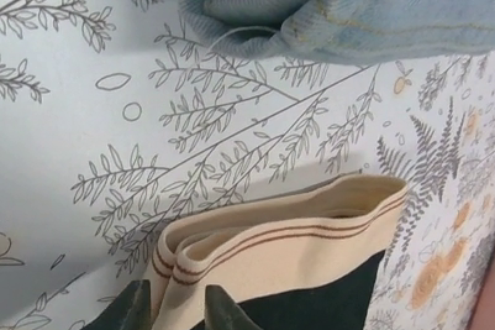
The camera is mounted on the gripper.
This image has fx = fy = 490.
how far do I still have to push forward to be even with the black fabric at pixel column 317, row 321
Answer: 4.1 cm along the approach axis.
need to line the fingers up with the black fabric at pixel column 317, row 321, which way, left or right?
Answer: Going by the photo, right.
